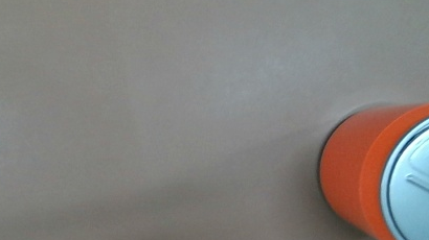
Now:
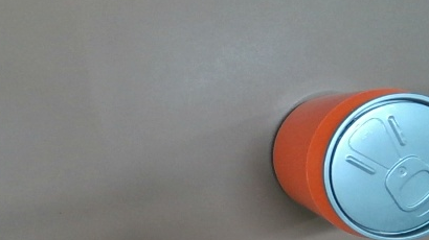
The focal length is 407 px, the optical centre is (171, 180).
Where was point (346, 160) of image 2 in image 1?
[407, 179]
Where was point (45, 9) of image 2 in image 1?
[85, 22]
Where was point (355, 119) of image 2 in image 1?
[417, 134]
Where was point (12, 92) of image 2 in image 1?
[51, 105]
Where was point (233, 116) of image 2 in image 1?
[277, 129]
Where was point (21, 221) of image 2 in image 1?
[58, 235]
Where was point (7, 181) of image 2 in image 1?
[45, 194]
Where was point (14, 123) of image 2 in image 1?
[52, 136]
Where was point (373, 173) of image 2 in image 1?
out of view
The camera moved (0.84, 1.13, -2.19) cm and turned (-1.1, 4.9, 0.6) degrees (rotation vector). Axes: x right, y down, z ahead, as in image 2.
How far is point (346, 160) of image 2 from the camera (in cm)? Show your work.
Match in image 1: (407, 179)
Lens distortion: small
With the camera's turn undone = (407, 179) rotated by (1.1, -4.9, -0.6) degrees = (363, 169)
Shift in x = 363 − 346 = 17 px
Pixels from centre = 363 − 171 = 192 px
Depth = (focal length × move right − pixels from centre × move ahead) ÷ shift = (407 × 0.84 − 192 × (-2.19)) ÷ 17 = (341.88 − (-420.48)) ÷ 17 = 762.36 ÷ 17 = 44.8 cm
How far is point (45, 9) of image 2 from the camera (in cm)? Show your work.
Match in image 1: (85, 22)
Lens distortion: small
With the camera's turn undone = (85, 22) rotated by (1.1, -4.9, -0.6) degrees = (45, 10)
Shift in y = 10 − 9 = 1 px, too small to triangulate
Estimated depth ≈ 61.0 cm
